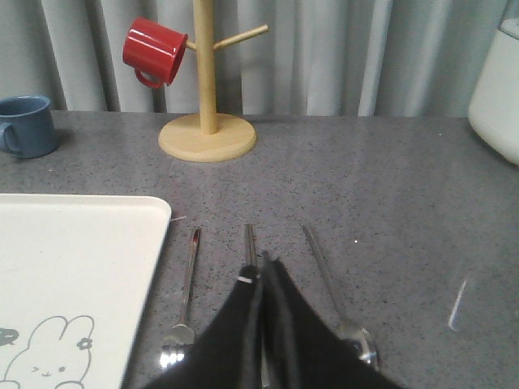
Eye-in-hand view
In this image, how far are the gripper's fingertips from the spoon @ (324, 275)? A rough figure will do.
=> 28 centimeters
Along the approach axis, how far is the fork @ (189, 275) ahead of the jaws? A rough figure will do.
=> 23 centimeters
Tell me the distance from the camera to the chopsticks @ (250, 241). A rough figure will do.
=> 42 centimeters
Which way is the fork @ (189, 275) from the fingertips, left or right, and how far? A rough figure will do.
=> Left by 7 centimeters
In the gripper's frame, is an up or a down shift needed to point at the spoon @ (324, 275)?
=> Down
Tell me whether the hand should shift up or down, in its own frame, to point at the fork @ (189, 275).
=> Down
